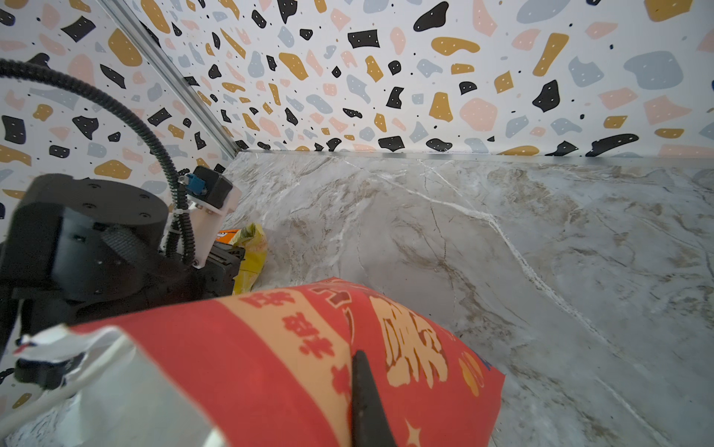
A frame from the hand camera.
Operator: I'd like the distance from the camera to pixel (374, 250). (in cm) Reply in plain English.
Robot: Pixel (374, 250) lies at roughly 41 cm from the camera.
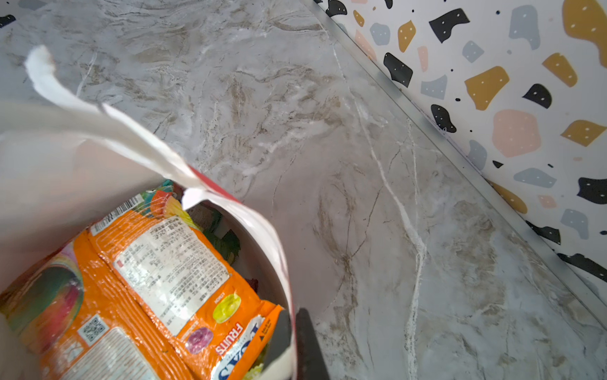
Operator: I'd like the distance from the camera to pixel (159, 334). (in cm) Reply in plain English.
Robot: Pixel (159, 334) lies at roughly 14 cm from the camera.
